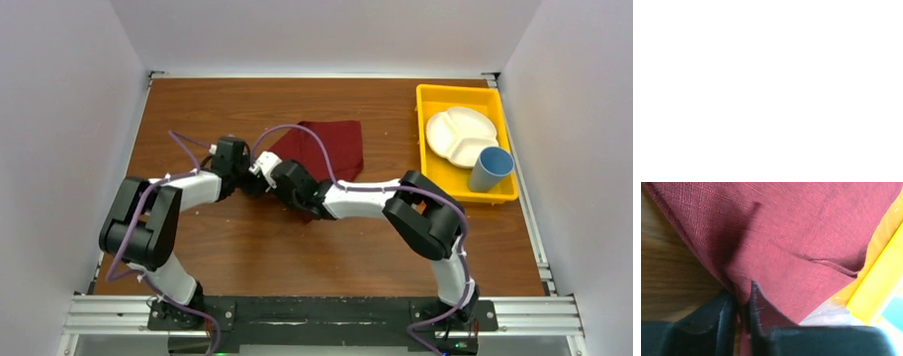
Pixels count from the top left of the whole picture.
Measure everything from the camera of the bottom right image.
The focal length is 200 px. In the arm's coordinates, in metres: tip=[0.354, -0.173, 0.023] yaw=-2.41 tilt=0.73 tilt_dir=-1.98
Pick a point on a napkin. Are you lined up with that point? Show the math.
Napkin: pixel (792, 213)
Where the gripper would land, going straight down: (740, 281)
Offset right in the picture ≈ 0.052 m
Offset up in the picture ≈ 0.041 m
Picture right, in the arm's axes = (cos(yaw), sin(yaw)) = (cos(-2.41), sin(-2.41)) = (-0.744, -0.668)
Picture up, in the arm's axes = (-sin(yaw), cos(yaw)) = (0.668, -0.744)
Move = offset right · picture right + offset up · picture up = 0.052 · (-0.744, -0.668) + 0.041 · (0.668, -0.744) = (-0.011, -0.065) m
New position = tip + move = (0.354, -0.173) + (-0.011, -0.065) = (0.343, -0.238) m
Distance to move = √((-0.011)² + (-0.065)²) = 0.066 m
Lined up (within 0.02 m)? 0.066 ≥ 0.02, so no
